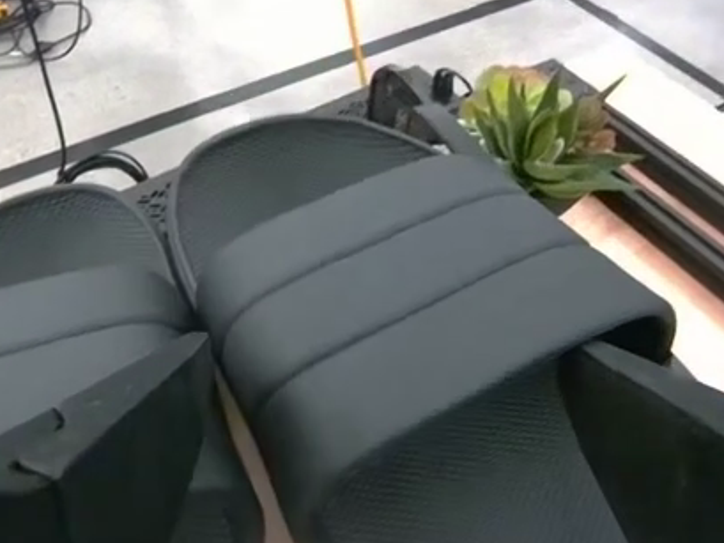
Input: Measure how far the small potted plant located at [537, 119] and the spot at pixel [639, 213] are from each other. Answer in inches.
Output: 5.3 inches
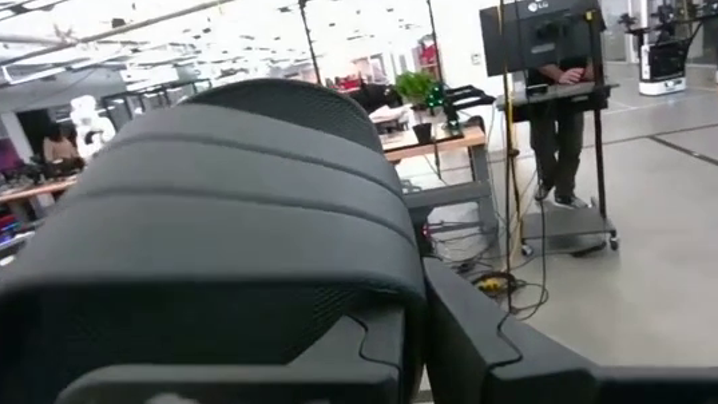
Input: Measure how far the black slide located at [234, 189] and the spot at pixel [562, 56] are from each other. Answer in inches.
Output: 97.1 inches
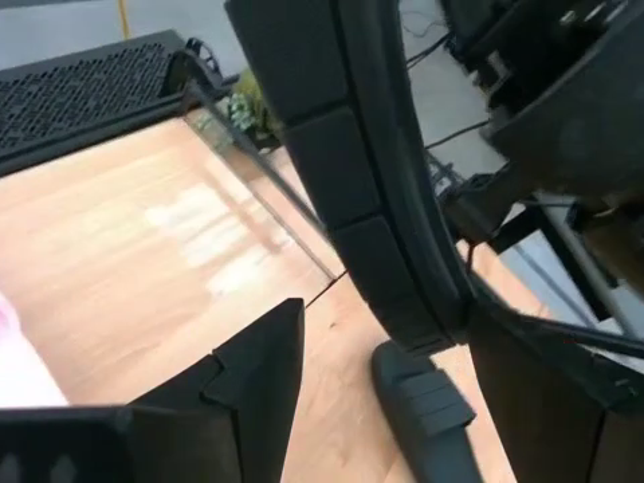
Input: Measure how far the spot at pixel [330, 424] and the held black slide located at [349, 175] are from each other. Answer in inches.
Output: 17.2 inches
